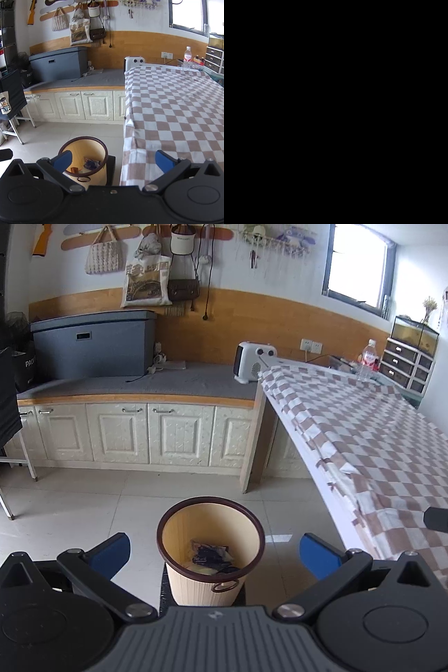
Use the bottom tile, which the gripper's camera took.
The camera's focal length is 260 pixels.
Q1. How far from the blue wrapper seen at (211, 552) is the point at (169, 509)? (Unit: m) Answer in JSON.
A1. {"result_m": 0.19}

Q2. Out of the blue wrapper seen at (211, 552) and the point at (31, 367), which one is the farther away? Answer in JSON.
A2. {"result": "point at (31, 367)"}

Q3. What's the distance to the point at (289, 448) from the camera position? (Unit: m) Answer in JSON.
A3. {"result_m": 1.48}

